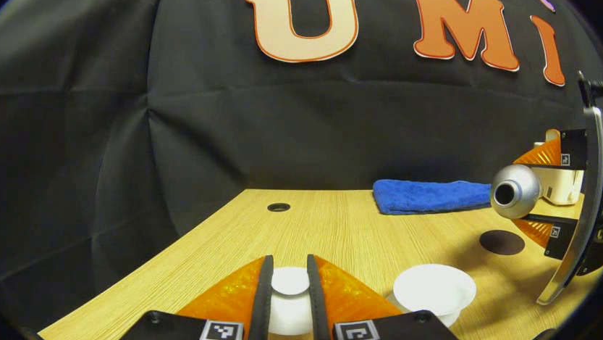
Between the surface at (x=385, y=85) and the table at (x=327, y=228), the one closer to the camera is the table at (x=327, y=228).
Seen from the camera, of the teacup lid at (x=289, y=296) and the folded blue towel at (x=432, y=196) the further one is the folded blue towel.
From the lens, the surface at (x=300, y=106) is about 23 in away.
